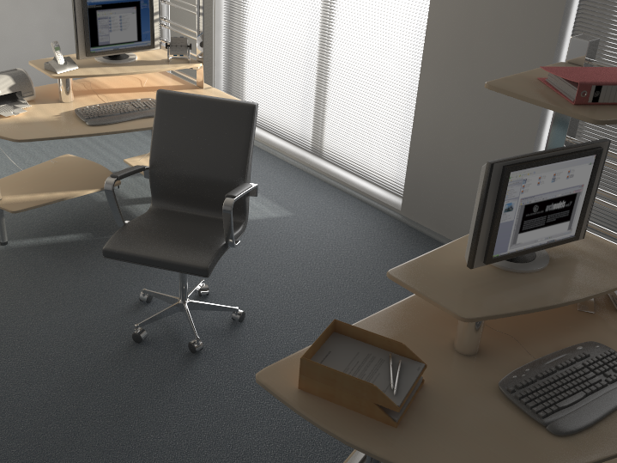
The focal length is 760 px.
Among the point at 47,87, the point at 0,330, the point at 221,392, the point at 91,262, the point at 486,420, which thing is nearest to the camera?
the point at 486,420

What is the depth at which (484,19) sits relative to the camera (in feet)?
13.0

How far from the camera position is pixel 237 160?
11.4 ft

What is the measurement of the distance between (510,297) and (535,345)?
19cm

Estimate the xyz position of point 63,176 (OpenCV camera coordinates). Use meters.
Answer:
(-1.43, -0.32, 4.40)

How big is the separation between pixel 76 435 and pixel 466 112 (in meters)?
2.61

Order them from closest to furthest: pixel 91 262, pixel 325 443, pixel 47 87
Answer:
1. pixel 325 443
2. pixel 91 262
3. pixel 47 87

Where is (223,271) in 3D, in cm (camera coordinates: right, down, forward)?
(-46, 22, 413)

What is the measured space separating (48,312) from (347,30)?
2.51m

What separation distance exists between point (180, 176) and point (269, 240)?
3.43 ft

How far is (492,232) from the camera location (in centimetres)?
244

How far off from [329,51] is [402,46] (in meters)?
0.64

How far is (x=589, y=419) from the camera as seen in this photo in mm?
2181

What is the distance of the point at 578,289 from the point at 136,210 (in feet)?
9.63

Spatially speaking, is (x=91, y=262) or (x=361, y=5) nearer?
(x=91, y=262)

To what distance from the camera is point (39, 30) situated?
18.5 feet

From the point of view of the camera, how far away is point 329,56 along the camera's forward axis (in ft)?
16.4

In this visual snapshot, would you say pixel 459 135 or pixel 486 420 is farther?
pixel 459 135

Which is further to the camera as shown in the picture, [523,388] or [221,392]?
[221,392]

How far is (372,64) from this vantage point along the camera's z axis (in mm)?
4725

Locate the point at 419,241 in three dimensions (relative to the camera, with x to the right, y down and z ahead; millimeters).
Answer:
(660, 61, 4573)

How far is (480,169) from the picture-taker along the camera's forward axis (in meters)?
4.25

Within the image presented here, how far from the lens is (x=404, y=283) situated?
8.14 feet
